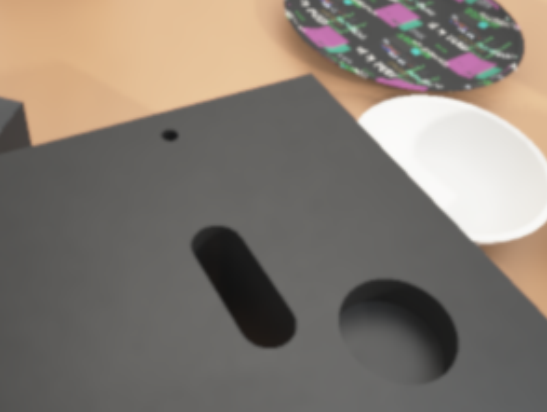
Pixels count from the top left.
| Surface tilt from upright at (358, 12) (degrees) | 90° |
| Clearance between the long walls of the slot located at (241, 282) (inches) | 0.6 in |
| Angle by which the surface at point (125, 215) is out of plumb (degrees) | 90° |
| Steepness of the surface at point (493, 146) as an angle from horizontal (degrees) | 53° |
